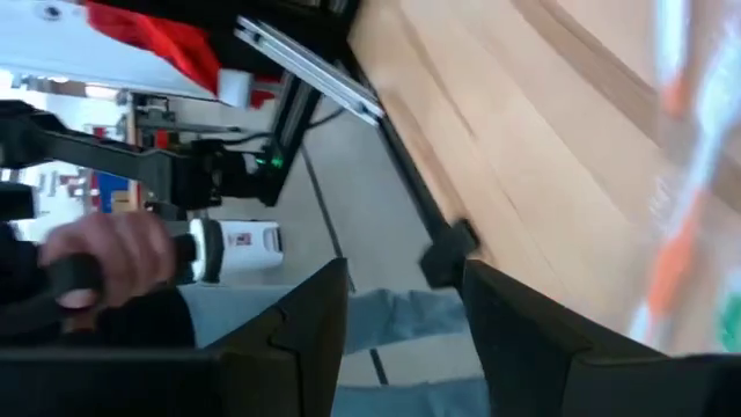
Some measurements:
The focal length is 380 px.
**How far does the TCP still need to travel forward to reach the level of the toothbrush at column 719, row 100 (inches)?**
About 2.2 inches

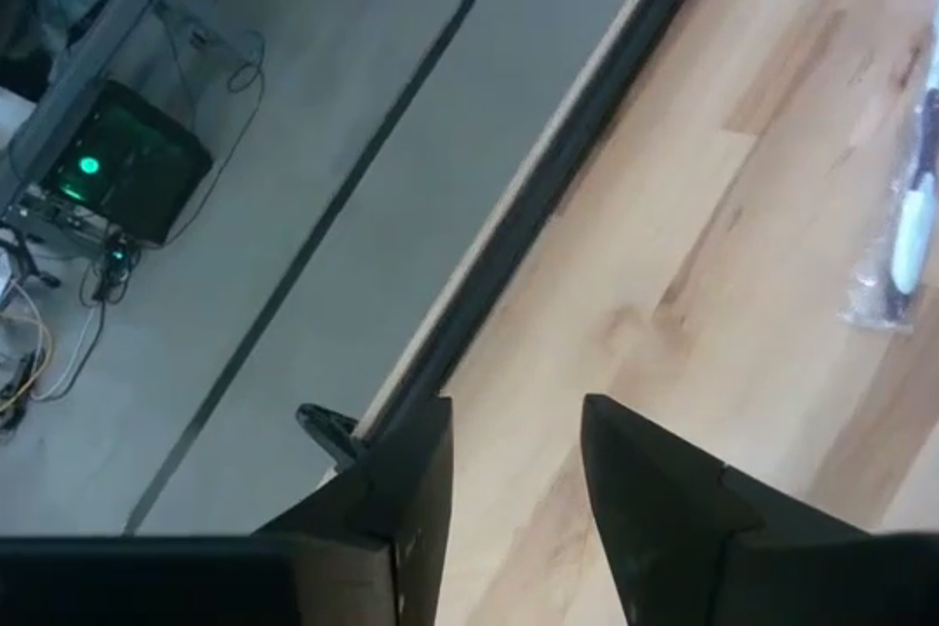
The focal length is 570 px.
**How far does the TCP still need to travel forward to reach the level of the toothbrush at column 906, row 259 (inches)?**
About 6.0 inches

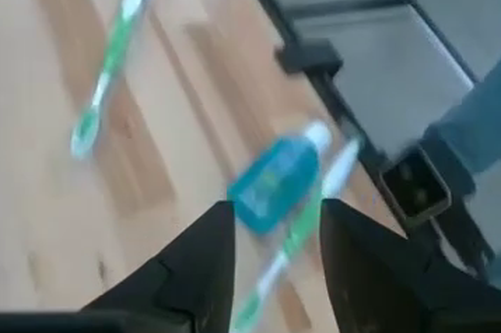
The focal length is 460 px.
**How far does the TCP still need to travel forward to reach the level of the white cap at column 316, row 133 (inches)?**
About 8.2 inches

